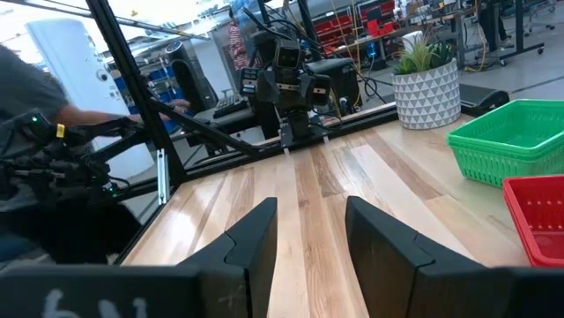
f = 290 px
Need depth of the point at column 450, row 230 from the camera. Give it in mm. 333
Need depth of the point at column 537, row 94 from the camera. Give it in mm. 2342
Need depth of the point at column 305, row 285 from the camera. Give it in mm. 328
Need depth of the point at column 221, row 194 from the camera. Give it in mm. 650
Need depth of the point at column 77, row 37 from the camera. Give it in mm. 2827
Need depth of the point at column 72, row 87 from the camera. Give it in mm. 2806
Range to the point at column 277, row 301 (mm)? 320
